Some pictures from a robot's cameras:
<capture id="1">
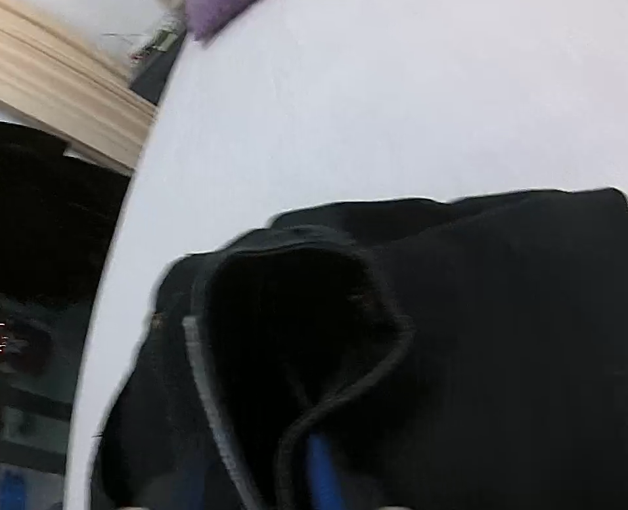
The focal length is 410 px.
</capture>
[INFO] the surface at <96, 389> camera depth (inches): 18.1
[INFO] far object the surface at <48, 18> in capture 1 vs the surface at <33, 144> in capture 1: surface at <48, 18> in capture 1
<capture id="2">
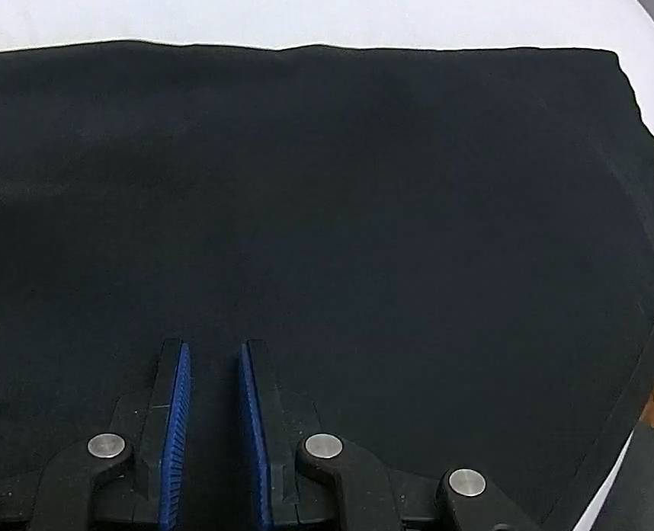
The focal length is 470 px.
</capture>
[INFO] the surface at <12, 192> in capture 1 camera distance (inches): 41.5
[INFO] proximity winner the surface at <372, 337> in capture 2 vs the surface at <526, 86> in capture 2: surface at <372, 337> in capture 2
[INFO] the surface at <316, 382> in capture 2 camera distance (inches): 5.2
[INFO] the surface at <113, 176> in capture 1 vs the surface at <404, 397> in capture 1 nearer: surface at <404, 397> in capture 1
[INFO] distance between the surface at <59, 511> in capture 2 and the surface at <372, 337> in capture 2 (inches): 4.1
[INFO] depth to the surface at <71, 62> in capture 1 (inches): 65.5
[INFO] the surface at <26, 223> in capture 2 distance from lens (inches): 4.7
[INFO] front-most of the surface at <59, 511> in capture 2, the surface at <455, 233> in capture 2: surface at <59, 511> in capture 2
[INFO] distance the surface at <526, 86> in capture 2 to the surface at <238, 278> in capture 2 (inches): 7.6
